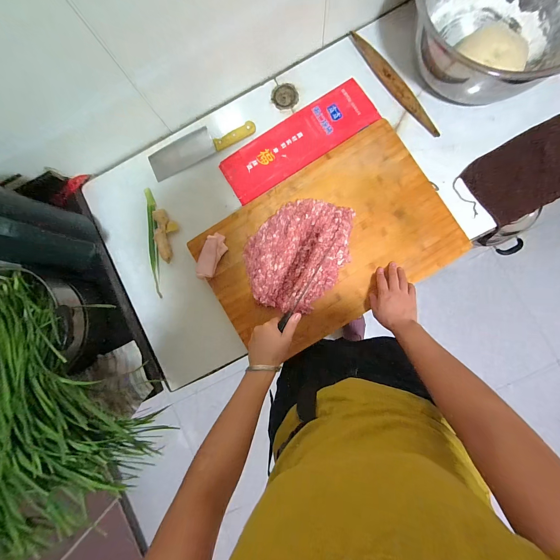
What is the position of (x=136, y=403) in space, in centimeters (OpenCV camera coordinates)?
(-32.3, 27.7, 58.2)

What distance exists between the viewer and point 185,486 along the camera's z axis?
35.2cm

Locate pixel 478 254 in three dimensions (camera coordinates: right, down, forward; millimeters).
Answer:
(962, -123, 1252)

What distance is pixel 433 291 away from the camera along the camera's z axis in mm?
1329

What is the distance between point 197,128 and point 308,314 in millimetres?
560

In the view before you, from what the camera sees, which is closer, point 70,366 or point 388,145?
point 70,366

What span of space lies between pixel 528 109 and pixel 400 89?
1.025ft

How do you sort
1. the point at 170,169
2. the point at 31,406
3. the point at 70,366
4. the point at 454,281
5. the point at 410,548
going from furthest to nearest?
the point at 454,281 → the point at 170,169 → the point at 70,366 → the point at 31,406 → the point at 410,548

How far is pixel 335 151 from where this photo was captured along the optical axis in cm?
61.8

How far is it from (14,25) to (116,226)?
0.474 metres

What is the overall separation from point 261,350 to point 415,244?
0.423 meters

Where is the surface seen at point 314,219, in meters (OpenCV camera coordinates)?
(0.080, -0.142, 0.605)

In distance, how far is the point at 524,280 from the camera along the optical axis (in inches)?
51.80

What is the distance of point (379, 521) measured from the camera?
20.2 centimetres

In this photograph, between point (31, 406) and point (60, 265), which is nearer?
point (31, 406)

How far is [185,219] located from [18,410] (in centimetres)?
47.9

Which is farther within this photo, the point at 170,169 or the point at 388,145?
the point at 170,169

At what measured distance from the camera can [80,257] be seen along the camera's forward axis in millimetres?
568

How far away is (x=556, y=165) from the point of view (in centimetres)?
64.1

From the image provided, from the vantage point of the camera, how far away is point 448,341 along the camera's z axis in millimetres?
1319

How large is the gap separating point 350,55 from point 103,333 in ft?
2.961

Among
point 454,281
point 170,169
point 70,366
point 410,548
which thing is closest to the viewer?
point 410,548

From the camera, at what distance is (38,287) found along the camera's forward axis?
50.6 centimetres
